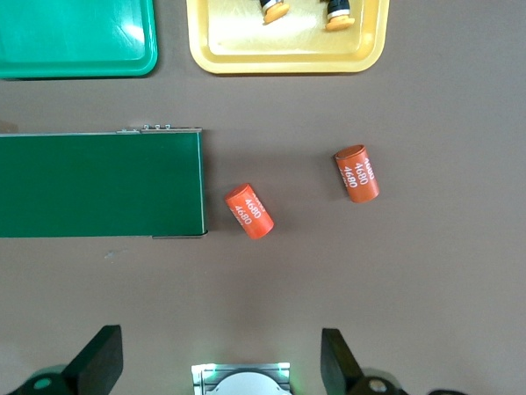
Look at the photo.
| up/down move to align with the yellow tray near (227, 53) (tool frame) | up by 10 inches |
| tool tip to the yellow tray along axis | 14 inches |
